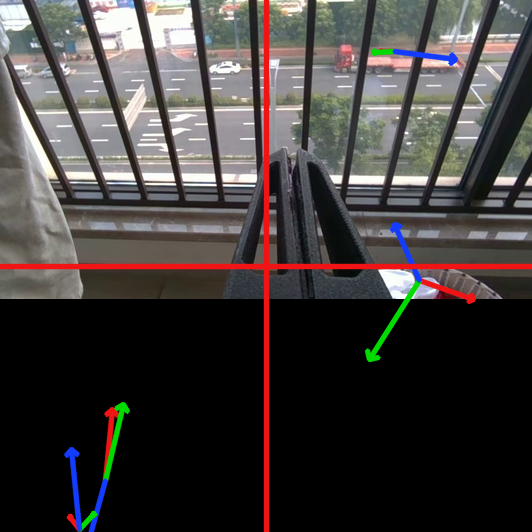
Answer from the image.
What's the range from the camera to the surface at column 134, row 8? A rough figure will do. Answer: 854 mm.
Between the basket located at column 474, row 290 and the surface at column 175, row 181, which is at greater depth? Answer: The surface at column 175, row 181.
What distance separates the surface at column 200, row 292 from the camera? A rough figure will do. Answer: 1243 mm.
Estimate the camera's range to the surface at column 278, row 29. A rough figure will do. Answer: 889 mm.
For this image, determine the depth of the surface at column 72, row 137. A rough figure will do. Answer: 1118 mm.
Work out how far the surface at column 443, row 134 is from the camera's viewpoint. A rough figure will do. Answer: 1021 mm.
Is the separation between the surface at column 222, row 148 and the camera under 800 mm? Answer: Nope.
